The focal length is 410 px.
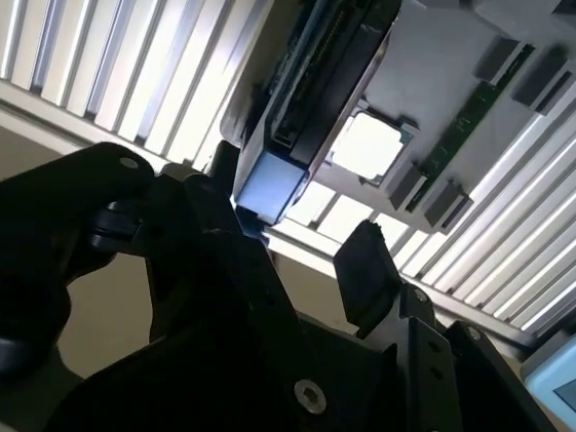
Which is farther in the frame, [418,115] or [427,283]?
[427,283]

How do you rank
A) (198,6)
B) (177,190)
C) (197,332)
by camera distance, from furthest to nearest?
(198,6)
(177,190)
(197,332)

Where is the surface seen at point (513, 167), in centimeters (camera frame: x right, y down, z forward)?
(18.2, -3.9, 32.9)

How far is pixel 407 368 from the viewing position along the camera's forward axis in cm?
8.4

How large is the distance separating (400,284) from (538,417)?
0.154ft

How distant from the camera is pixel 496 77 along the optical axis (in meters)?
0.263

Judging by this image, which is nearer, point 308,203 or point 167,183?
point 167,183

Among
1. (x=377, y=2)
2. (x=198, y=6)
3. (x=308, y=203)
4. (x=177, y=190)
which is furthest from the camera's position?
(x=308, y=203)

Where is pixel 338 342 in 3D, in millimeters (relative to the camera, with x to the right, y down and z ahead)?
(11, 28, 92)

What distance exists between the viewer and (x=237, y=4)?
267mm

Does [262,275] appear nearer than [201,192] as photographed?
Yes

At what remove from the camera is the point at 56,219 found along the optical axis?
0.252ft

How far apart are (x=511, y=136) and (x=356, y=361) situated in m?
0.285

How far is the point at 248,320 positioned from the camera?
0.075 metres

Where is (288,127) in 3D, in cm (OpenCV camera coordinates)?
(0.0, -3.3, 15.2)

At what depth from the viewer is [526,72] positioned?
11.04 inches

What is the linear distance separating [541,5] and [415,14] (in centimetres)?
13.6

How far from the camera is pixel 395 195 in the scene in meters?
0.321

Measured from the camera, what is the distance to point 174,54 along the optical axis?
282 mm

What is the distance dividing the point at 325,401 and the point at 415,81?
0.266 m

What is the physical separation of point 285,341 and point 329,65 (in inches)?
4.02

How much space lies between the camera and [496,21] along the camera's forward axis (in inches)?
5.76

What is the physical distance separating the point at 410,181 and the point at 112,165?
252mm
